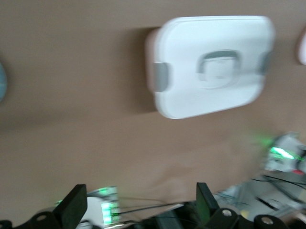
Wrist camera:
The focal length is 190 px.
lateral gap to the box at (215, 102): 17.8 centimetres right
the box at (215, 102) distance to camera: 51.3 centimetres
